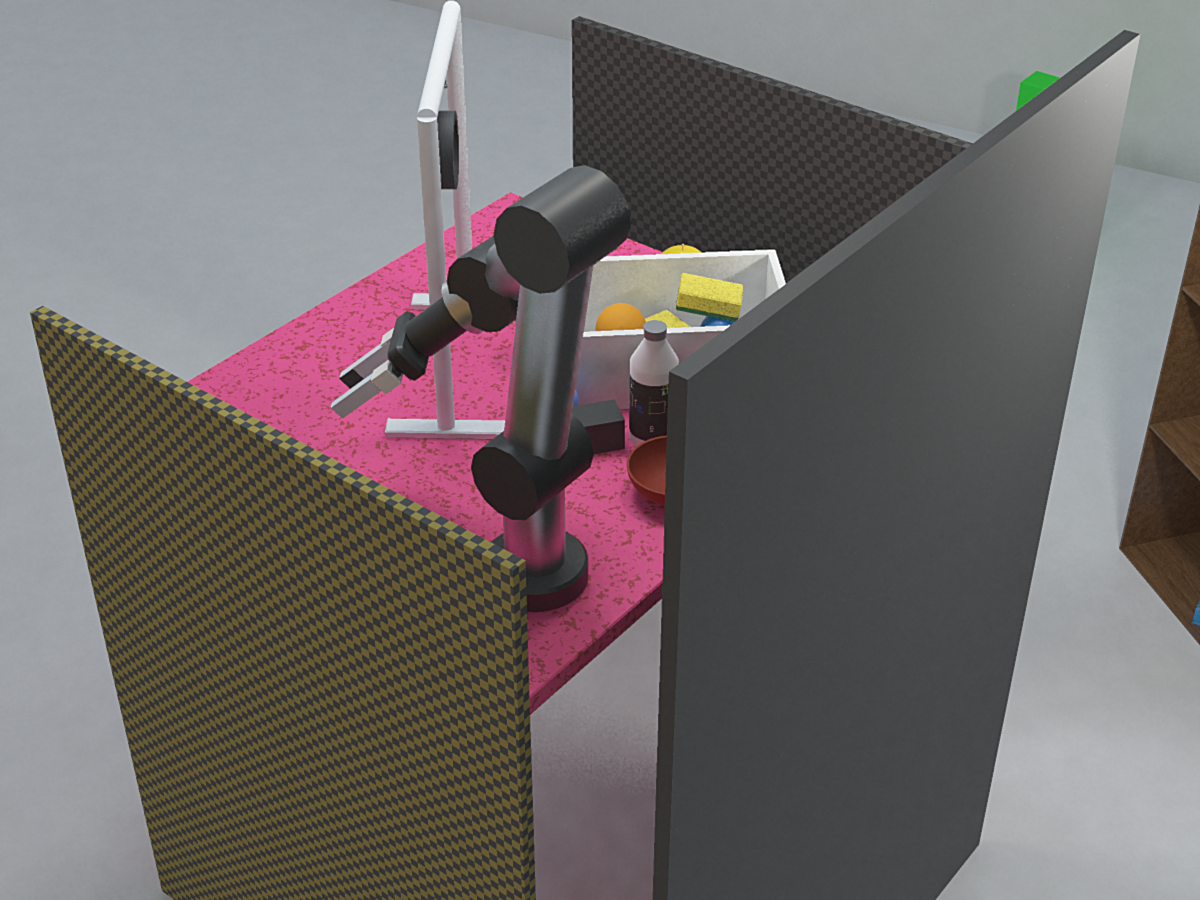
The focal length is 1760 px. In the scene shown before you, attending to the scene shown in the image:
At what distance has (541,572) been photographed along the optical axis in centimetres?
205.5

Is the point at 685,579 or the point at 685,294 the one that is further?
the point at 685,294

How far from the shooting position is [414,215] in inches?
181.52

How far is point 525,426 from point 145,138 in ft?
11.061

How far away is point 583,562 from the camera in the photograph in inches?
81.83

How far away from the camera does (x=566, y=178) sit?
177.4cm

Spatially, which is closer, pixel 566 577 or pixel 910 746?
pixel 566 577

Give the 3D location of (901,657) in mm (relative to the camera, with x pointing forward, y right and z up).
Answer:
(2236, 383, -263)

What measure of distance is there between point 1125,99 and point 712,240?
35.15 inches

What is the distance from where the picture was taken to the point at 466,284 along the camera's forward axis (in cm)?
202.0

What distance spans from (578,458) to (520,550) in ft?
0.442

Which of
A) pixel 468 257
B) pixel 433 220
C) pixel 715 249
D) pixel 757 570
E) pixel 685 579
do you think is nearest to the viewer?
pixel 685 579

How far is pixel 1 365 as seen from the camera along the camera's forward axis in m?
4.053

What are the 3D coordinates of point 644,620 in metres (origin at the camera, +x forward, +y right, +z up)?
(3.369, 0.085, -0.326)

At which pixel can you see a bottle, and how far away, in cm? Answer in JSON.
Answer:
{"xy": [650, 384], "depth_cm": 224.7}

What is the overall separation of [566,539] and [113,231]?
9.177 feet

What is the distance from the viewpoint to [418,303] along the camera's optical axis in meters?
2.576

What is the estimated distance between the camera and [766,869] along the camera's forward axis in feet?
6.996
